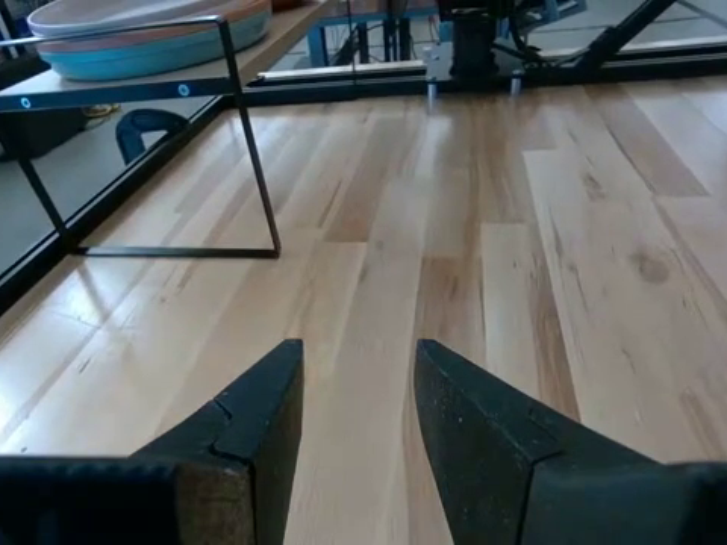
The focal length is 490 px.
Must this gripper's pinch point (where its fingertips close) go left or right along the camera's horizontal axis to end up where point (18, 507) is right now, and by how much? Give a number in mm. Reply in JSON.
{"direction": "left", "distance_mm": 25}

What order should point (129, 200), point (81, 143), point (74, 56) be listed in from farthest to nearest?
point (81, 143), point (129, 200), point (74, 56)

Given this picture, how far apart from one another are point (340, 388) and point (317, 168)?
30.8cm

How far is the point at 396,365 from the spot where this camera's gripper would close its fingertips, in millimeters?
187

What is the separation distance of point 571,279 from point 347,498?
213 mm

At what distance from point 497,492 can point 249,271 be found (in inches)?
13.08

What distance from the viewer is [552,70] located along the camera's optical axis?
0.659m

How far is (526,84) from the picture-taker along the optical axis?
0.671 meters

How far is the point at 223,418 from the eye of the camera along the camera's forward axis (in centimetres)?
6.7

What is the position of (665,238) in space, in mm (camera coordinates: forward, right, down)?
(373, 218, -25)

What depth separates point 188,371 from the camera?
301 mm

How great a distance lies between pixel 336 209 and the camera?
0.453 meters

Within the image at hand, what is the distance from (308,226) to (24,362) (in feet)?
0.788

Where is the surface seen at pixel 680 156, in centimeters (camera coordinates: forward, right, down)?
(47.4, 29.0, -10.6)

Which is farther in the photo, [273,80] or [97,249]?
[273,80]

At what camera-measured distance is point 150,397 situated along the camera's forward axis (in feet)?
0.936

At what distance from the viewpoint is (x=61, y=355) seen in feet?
1.053

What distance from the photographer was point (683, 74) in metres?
0.644

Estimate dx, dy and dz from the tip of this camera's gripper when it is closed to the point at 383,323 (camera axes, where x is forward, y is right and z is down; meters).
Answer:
(0.213, 0.012, 0.013)

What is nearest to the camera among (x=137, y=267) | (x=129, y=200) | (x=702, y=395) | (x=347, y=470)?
(x=347, y=470)

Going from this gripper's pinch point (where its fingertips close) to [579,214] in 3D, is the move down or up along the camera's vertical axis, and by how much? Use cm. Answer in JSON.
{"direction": "up", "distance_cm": 6.7}

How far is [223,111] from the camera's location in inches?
28.66

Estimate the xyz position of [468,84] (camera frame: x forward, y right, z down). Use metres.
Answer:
(0.675, 0.140, -0.254)

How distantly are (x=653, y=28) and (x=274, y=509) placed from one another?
34.07 inches

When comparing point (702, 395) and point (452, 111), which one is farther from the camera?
point (452, 111)

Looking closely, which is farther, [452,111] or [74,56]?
[452,111]

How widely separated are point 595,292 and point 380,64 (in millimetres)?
565
